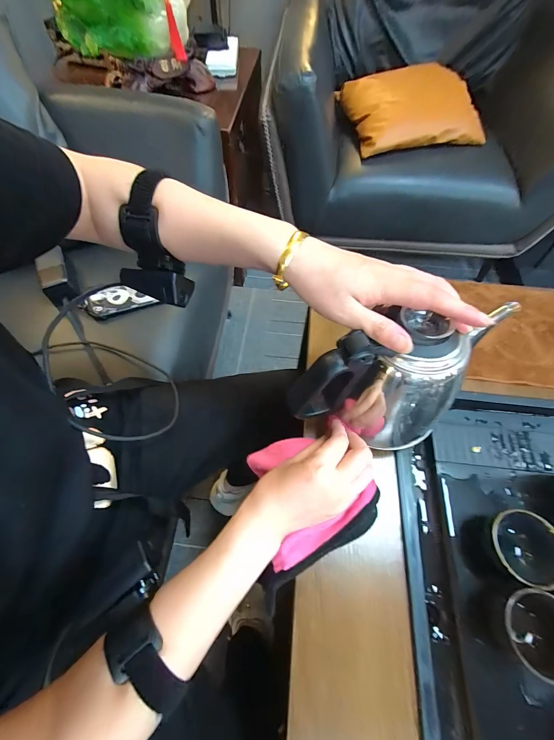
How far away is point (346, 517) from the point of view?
0.277 meters

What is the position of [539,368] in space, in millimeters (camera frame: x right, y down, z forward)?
(356, 1, 404)

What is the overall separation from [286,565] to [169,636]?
112mm

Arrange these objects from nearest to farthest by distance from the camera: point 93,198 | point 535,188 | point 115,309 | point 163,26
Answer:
1. point 93,198
2. point 115,309
3. point 163,26
4. point 535,188

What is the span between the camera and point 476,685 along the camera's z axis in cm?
27.5

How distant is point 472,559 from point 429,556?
4.0cm

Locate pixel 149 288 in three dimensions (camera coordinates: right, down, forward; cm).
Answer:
(-12.9, -8.0, 29.0)

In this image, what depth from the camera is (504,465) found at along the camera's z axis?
1.135ft

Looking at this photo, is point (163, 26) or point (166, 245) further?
point (163, 26)

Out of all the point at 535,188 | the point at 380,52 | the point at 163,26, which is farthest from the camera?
the point at 380,52

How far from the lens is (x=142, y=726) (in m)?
0.187

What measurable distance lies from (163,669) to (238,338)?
956 mm

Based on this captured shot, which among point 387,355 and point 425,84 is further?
point 425,84

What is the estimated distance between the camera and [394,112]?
3.099ft

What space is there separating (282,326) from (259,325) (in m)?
0.087

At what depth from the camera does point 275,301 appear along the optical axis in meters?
1.199

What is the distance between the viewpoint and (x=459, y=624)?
0.982ft

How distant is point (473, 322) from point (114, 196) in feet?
0.983

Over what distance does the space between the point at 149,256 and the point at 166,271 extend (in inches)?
0.76

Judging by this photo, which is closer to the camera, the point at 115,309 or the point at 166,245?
the point at 166,245

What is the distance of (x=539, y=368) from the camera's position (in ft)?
1.329

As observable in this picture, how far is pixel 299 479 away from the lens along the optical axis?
248 millimetres

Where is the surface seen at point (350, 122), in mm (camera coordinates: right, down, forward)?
(247, -838, 1024)
